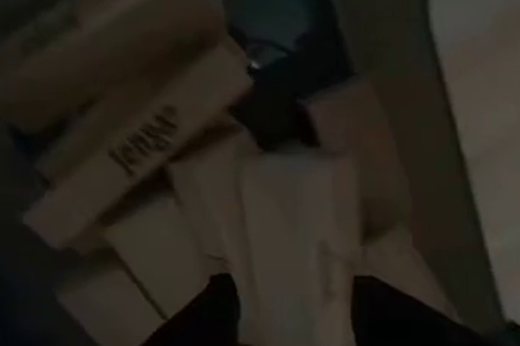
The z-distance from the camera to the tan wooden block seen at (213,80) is 4.9 inches.
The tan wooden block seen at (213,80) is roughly 0.6 inches across.
